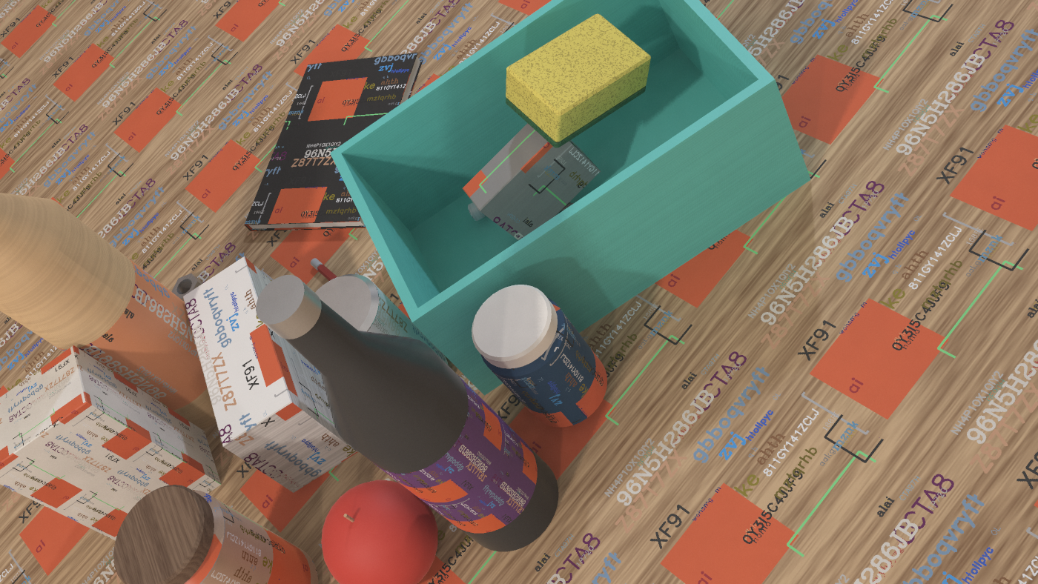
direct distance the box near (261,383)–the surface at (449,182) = 24.7 centimeters
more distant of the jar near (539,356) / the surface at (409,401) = The jar near (539,356)
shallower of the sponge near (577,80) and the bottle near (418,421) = The bottle
